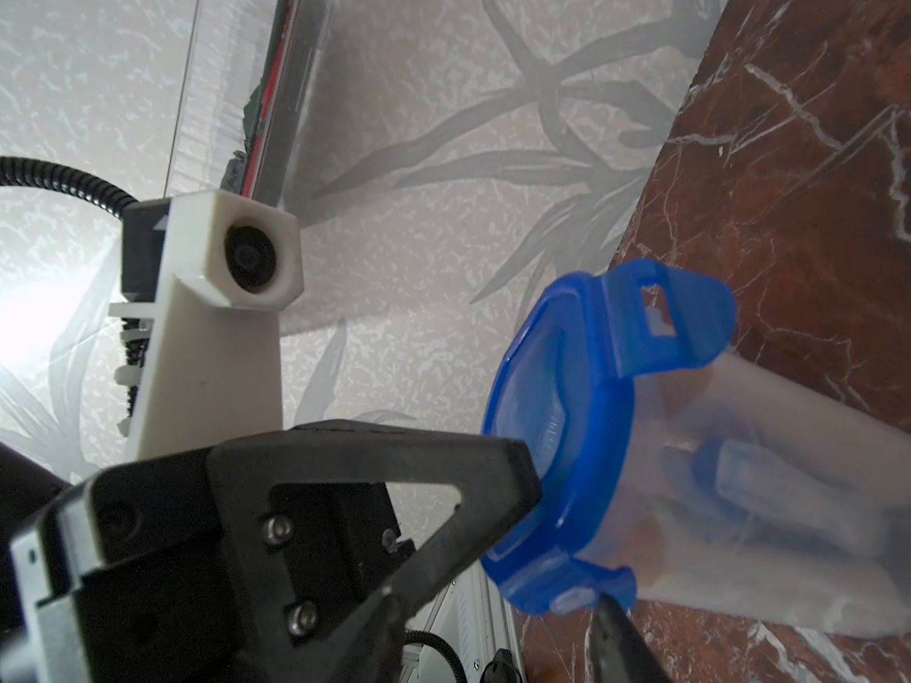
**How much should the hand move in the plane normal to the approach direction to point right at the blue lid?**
right 2.1 centimetres, up 4.8 centimetres

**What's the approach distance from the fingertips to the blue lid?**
2.8 centimetres

